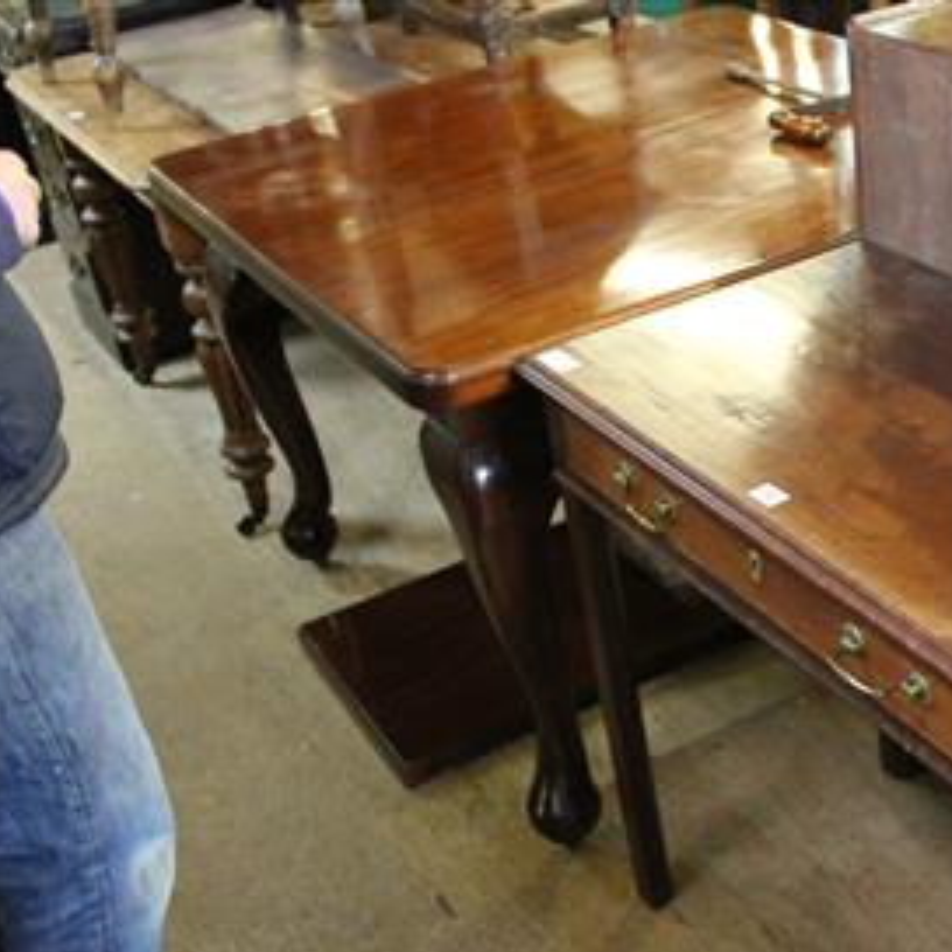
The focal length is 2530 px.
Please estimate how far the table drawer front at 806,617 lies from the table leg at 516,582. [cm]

Somewhere around 56.6 centimeters.

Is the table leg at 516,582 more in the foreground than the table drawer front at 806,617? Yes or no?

no

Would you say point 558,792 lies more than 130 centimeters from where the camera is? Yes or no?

yes

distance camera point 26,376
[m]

2.105 meters.

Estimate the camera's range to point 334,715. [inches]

Close to 132.9 inches.

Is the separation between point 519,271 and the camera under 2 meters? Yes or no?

no

